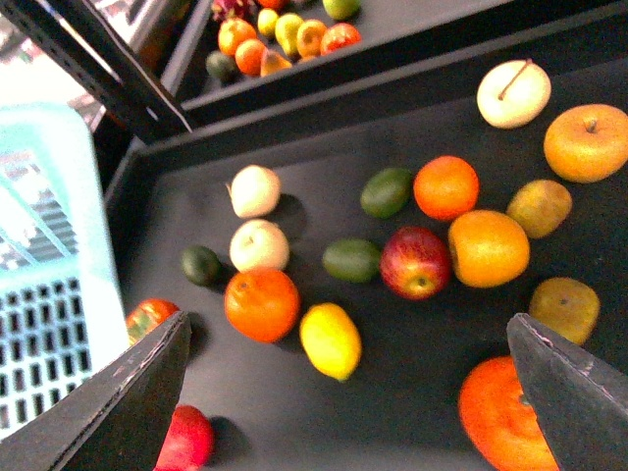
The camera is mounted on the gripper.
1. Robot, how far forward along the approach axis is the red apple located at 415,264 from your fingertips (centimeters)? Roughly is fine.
Around 29 centimeters to go.
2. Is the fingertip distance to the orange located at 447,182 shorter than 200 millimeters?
No.
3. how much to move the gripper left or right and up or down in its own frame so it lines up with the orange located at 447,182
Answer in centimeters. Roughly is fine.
The in-plane displacement from the gripper axis to the orange located at 447,182 amounts to 16 centimeters to the right and 11 centimeters down.
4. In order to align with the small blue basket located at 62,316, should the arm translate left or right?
Easy: left.
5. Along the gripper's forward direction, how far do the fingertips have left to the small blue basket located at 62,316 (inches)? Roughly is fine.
Estimated 8 inches.
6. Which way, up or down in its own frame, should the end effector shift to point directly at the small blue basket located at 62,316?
It's down.
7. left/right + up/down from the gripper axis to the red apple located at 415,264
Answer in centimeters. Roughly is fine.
Move the gripper 11 centimeters to the right and 17 centimeters down.
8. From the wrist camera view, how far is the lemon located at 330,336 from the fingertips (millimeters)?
I'd put it at 354 millimeters.
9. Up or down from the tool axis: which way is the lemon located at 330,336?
In the gripper's frame, pointing straight at the lemon located at 330,336 requires the gripper to move down.
